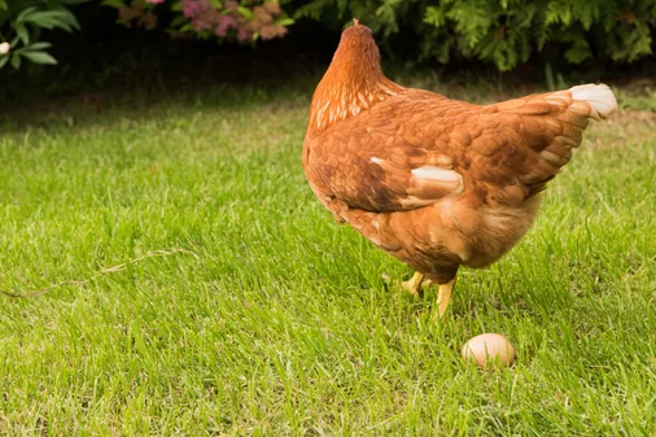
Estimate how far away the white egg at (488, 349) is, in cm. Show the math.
Edges: (461, 350), (514, 349)
Actual size ≈ 16.7 cm
Size in the image = √((514 − 461)² + (350 − 349)²) = 53 px
Focal length ≈ 830 px
Depth = focal length × actual size ÷ size in the image = 830 × 16.7 ÷ 53 = 261.5 cm
